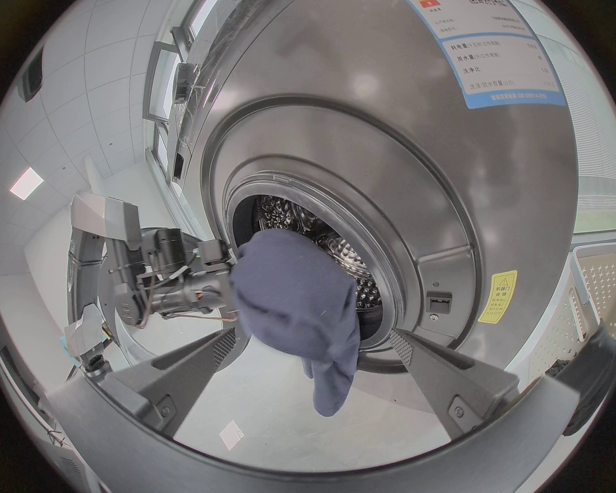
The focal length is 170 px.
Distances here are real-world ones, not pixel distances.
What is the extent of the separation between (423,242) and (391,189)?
0.044 meters

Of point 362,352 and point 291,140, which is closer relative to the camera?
point 291,140

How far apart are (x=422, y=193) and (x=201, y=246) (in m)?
0.245

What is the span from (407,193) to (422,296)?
0.302 ft

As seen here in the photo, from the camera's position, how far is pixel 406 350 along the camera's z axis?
0.078 m

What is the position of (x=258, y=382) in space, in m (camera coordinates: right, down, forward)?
(-0.204, 0.561, 0.551)

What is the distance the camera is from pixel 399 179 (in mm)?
90

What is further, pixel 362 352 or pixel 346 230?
pixel 362 352

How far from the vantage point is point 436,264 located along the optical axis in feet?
0.336

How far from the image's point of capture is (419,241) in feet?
0.341

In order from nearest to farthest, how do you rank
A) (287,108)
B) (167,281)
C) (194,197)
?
(287,108)
(167,281)
(194,197)

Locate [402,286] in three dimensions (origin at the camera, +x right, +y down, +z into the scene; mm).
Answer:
(82, 36, 132)

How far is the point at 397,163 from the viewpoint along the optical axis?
0.084 m

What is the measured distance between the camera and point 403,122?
0.221 ft

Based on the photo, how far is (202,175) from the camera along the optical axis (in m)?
0.234

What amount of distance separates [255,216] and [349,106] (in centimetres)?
26.9

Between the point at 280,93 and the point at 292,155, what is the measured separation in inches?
1.99

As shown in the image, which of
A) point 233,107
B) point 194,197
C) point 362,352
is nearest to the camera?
point 233,107

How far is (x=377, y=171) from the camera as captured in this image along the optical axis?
96 millimetres

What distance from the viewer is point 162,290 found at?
0.177 m

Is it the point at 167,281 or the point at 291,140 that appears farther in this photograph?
the point at 167,281

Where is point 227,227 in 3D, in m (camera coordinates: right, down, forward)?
(-0.144, -0.033, 0.280)

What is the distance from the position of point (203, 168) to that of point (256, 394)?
0.759m
